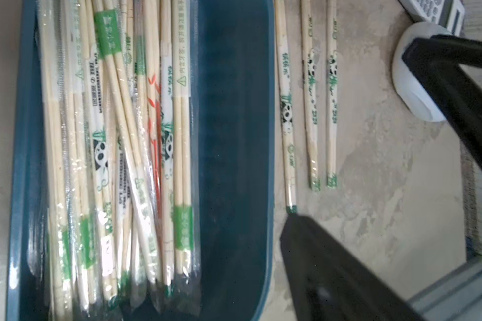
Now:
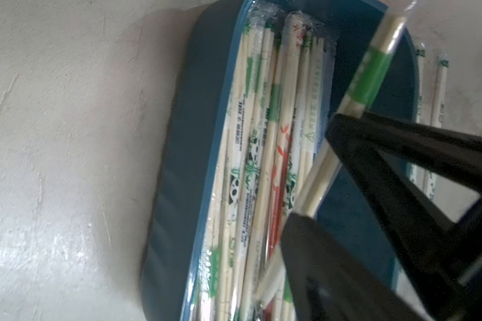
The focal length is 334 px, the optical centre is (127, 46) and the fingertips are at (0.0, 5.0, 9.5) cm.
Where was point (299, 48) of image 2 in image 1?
out of view
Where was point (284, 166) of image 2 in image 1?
[157, 117]
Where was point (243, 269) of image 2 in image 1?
[127, 230]
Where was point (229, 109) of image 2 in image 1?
[78, 72]
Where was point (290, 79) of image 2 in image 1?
[149, 27]
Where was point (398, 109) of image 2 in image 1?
[261, 36]
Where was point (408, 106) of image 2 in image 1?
[267, 31]
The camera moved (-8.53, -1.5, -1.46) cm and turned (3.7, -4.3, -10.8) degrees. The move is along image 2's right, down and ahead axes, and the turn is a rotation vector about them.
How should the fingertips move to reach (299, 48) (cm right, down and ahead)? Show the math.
Same point in image 1: out of view, so can't triangulate
Estimated depth ≈ 24.7 cm
Right of the camera = (x - centre x) · depth / focal length = (299 - 127) · 24.7 / 334 = 12.7 cm
Down from the camera = (y - centre y) · depth / focal length = (48 - 46) · 24.7 / 334 = 0.1 cm
From the fingertips = (right, down, depth) - fingertips = (12.7, 0.1, 24.7) - (0.0, 5.0, 9.5) = (12.7, -4.9, 15.2) cm
Would closing now pinch that exact spot? no
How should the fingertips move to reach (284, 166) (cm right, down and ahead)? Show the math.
Same point in image 1: (157, 117)
Lens distortion: small
Without the rotation = (157, 117) rotated by (-3.7, 4.3, 10.8) degrees = (167, 147)
Shift in x = 167 - 284 = -117 px
Pixels from centre = 167 - 127 = 40 px
Depth = (focal length · move right - pixels from centre · move ahead) / shift = (334 · (-8.53) - 40 · (-1.46)) / (-117) = (-2849.02 - (-58.4)) / (-117) = -2790.62 / (-117) = 23.9 cm
Right of the camera ≈ 11.3 cm
Down from the camera ≈ 8.0 cm
From the fingertips = (right, down, depth) - fingertips = (11.3, 8.0, 23.9) - (0.0, 5.0, 9.5) = (11.3, 3.0, 14.4) cm
Would closing now pinch that exact spot? no
